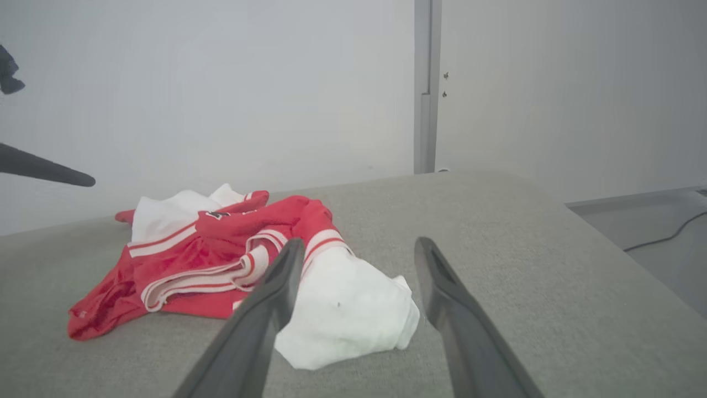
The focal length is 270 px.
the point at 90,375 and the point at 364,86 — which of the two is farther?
the point at 364,86

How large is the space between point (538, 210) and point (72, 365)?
1.656 ft

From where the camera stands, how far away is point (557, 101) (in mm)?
664

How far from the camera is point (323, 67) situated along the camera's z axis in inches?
21.26

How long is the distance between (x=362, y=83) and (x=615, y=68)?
629 mm

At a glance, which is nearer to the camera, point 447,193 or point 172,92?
point 447,193

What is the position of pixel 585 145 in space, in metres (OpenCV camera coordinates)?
(0.639, -0.148, 0.733)

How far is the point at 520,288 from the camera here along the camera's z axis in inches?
9.59

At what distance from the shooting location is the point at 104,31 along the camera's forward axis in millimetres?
466

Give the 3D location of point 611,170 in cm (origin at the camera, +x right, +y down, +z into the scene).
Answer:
(76.7, -8.5, 78.4)

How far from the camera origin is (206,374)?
5.9cm

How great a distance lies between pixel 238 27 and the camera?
49.1 cm

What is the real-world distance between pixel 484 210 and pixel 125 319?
40.5 cm

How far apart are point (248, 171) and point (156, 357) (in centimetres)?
47.0

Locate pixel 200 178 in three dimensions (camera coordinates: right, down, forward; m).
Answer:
(-0.352, -0.048, 0.634)

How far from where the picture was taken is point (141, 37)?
0.48 metres

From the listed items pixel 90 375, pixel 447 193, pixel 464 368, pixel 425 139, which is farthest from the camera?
pixel 425 139

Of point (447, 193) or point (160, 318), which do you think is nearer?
point (160, 318)

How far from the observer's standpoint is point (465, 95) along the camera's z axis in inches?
25.09

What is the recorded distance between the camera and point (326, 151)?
63.2 cm

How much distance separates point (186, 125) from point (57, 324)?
0.43 metres

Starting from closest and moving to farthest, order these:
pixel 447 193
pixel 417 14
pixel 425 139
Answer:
pixel 447 193 < pixel 417 14 < pixel 425 139

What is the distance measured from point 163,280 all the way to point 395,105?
51.7 cm
